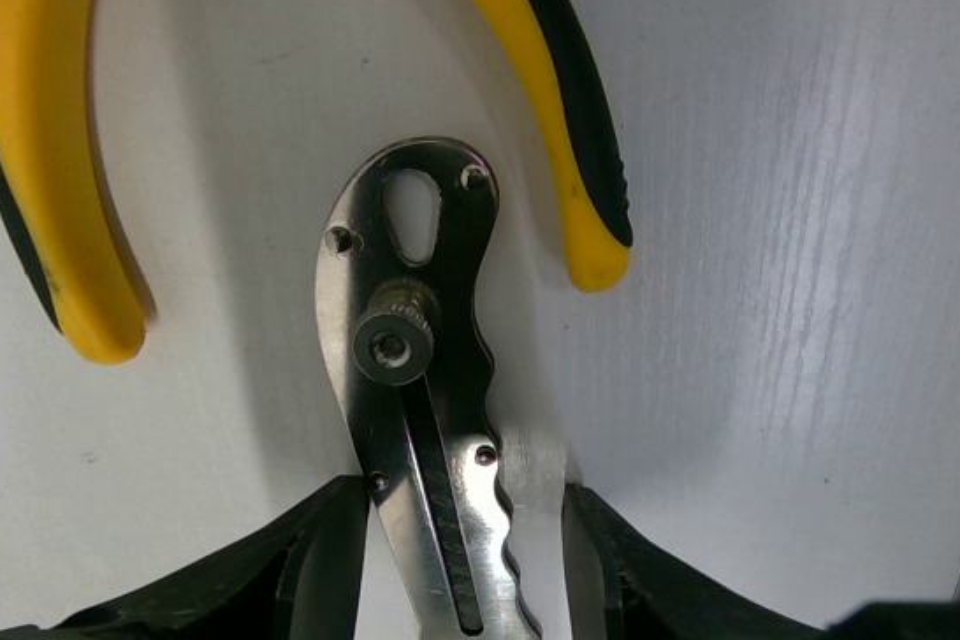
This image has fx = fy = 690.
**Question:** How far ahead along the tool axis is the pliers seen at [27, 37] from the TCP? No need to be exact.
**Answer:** Around 2 cm.

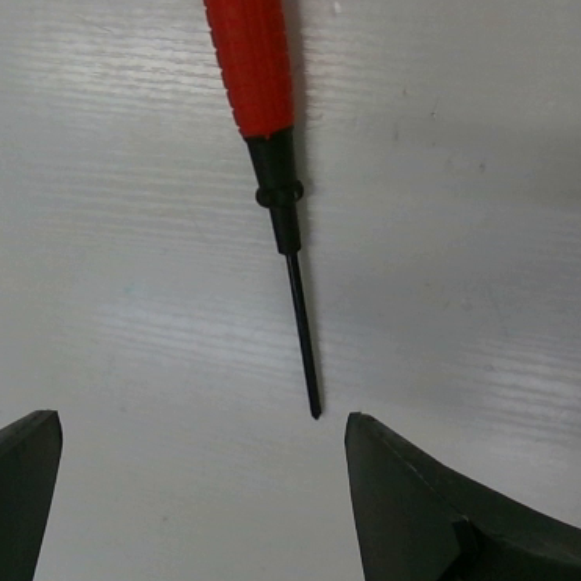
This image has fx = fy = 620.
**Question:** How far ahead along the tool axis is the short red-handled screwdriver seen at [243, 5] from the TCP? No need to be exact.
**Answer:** Around 11 cm.

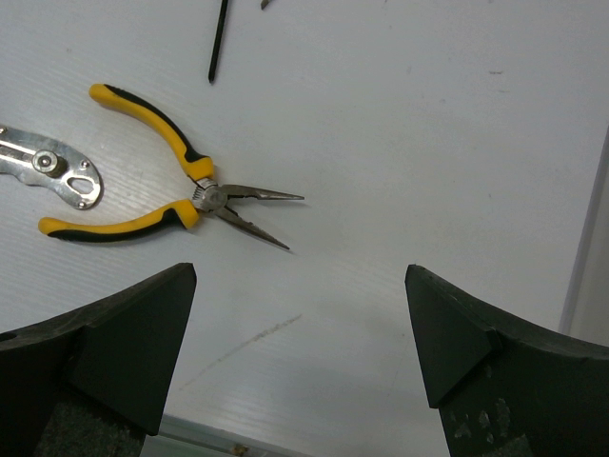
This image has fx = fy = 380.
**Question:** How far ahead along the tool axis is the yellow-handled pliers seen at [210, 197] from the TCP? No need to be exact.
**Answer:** Around 9 cm.

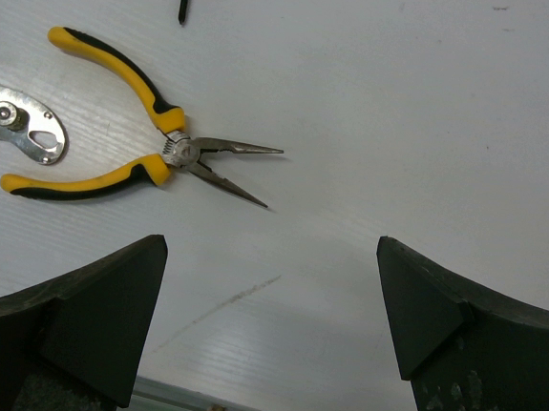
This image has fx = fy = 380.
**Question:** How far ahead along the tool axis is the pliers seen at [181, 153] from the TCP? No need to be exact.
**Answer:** Around 8 cm.

